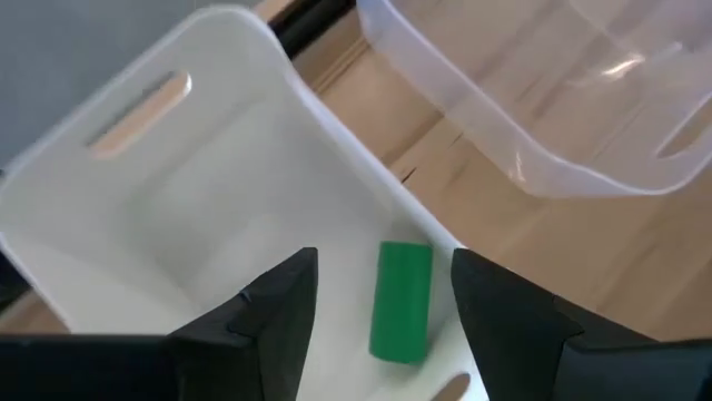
[request] depth of the spot at x=60, y=45
Use centimeters. Roughly is fine.
[reply] 23
[request] Measure the straight-line distance from the spot at x=233, y=304 to the spot at x=553, y=204. Use centimeters. Roughly is fine.
[reply] 21
[request] Distance from camera to the spot at x=681, y=64: does it exceed 20 centimeters? Yes or no?
[reply] Yes
[request] Depth reading at the green cylinder block at x=401, y=301, in centimeters? Roughly is fine.
[reply] 20
[request] Is the spot at x=233, y=304 farther from the camera than the spot at x=362, y=346? Yes or no?
[reply] No
[request] How far would I have to move to get from the spot at x=339, y=39 to the green cylinder block at x=401, y=301 in a straight line, in centimeters? Roughly is fine.
[reply] 17
